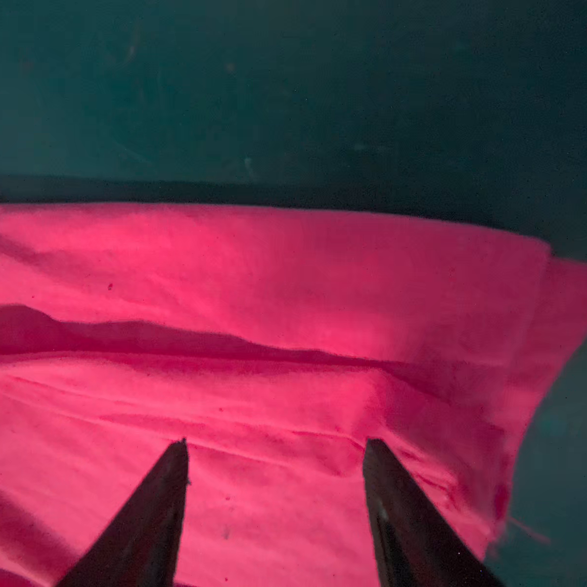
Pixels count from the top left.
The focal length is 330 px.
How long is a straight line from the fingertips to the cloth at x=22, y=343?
Roughly 113 millimetres
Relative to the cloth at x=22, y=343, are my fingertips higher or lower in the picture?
Lower
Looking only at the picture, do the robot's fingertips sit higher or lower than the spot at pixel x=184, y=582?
Higher
